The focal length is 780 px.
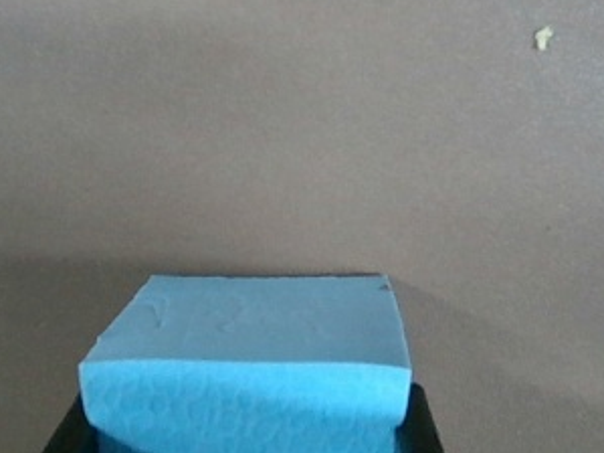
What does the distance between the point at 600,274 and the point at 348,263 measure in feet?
0.204

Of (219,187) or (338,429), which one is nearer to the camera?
(338,429)

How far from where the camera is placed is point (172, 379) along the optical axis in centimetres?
14.0

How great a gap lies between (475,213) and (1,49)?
0.399ft

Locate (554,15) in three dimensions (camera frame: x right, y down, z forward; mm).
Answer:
(60, -50, 181)

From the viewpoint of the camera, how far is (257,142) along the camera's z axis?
188 mm

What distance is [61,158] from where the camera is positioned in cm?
19.0

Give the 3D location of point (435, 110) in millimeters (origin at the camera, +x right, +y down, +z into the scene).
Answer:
(32, -28, 186)

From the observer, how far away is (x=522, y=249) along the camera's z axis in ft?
0.633

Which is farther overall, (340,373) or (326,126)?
(326,126)

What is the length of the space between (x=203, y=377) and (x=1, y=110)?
91mm

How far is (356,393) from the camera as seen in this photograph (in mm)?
140

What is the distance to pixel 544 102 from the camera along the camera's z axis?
7.29 inches

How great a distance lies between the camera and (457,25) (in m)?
0.182

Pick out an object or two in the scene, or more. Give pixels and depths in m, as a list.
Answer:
- tiny pale crumb (540,39): 0.182 m
- blue block (243,443): 0.142 m

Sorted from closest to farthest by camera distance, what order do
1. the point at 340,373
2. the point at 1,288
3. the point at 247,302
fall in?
the point at 340,373, the point at 247,302, the point at 1,288

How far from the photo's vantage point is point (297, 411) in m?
0.141

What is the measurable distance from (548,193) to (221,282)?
8.2cm
